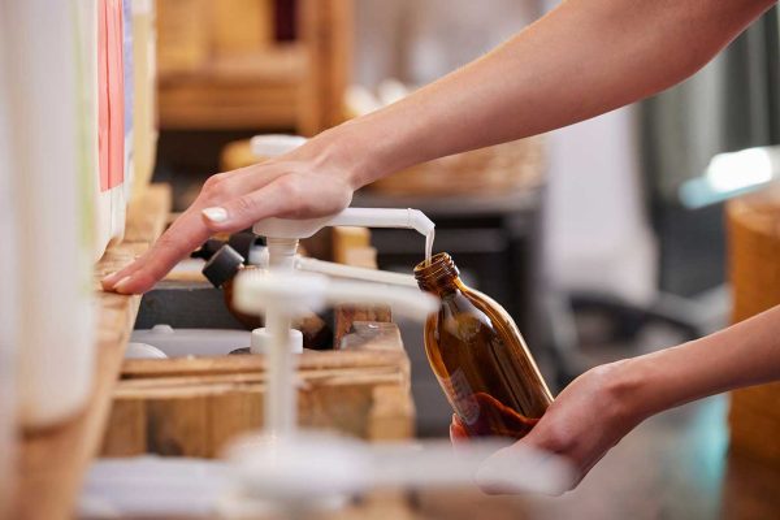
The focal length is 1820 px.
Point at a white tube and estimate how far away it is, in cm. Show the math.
Position in the image: (354, 272)
Edge pixels: (295, 263), (416, 282)
Size in pixels = √((416 - 295)² + (282 - 263)²) = 122 px
Real size ≈ 9.0 cm
Distance from the camera = focal length · real size / size in pixels = 1820 · 9.0 / 122 = 134.3 cm
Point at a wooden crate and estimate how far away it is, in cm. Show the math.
Position in the image: (238, 384)
Edge pixels: (108, 428), (402, 347)
Size in pixels = √((402 - 108)² + (428 - 347)²) = 305 px
Real size ≈ 17.9 cm
Distance from the camera = focal length · real size / size in pixels = 1820 · 17.9 / 305 = 106.8 cm
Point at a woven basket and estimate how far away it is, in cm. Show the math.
Position in the image: (472, 172)
Edge pixels: (371, 189), (544, 160)
Size in pixels = √((544 - 371)² + (189 - 160)²) = 175 px
Real size ≈ 24.9 cm
Distance from the camera = focal length · real size / size in pixels = 1820 · 24.9 / 175 = 259.0 cm
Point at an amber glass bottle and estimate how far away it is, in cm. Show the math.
Position in the image: (480, 356)
Edge pixels: (430, 260), (523, 436)
Size in pixels = √((523 - 430)² + (436 - 260)²) = 199 px
Real size ≈ 13.6 cm
Distance from the camera = focal length · real size / size in pixels = 1820 · 13.6 / 199 = 124.4 cm
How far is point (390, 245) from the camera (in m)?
2.623
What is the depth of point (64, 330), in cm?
93.5
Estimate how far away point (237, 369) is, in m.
1.095
